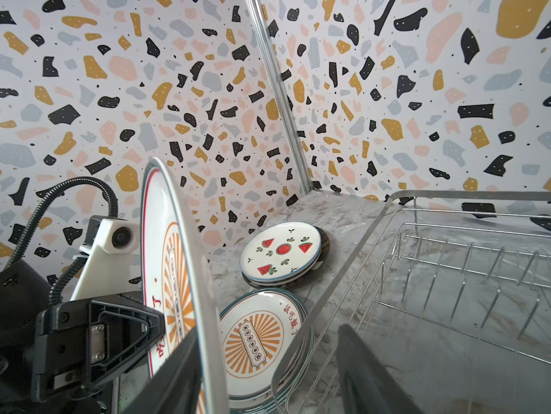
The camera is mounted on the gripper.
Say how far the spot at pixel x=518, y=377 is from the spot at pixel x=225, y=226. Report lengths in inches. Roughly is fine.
Approx. 28 inches.
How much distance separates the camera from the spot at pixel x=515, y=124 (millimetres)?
Approx. 399 millimetres.
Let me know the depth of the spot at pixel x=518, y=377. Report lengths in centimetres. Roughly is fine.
Approx. 27 centimetres.
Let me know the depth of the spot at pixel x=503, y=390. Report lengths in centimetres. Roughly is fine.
Approx. 26 centimetres.
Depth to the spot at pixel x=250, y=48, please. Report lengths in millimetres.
Approx. 743 millimetres.
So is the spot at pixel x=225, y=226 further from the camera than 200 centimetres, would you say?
Nope.
